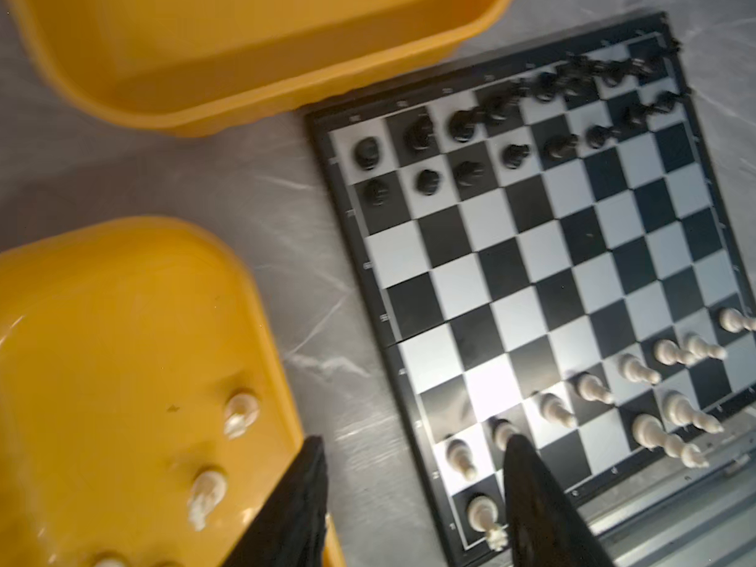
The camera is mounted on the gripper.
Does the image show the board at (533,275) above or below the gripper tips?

above

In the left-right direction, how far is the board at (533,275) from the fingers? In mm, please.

80 mm to the right

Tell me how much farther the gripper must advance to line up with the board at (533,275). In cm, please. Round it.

around 17 cm

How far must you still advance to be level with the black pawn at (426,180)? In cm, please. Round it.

around 18 cm

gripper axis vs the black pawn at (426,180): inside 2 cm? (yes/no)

yes

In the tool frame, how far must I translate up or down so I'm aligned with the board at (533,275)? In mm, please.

67 mm down

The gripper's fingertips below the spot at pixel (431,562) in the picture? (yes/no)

no

